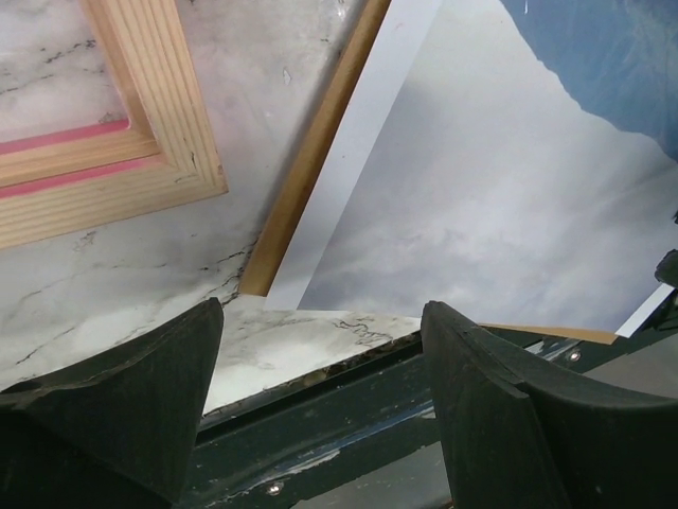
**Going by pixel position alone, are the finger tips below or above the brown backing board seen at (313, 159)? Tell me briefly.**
The finger tips appear below the brown backing board seen at (313, 159) in the frame.

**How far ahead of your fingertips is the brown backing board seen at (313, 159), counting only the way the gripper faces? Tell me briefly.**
Something like 3.5 centimeters.

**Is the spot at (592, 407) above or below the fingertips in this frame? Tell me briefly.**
The spot at (592, 407) appears below the fingertips in the frame.

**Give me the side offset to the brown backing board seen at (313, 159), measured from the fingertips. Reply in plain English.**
0.3 centimeters to the left to line up with the brown backing board seen at (313, 159).

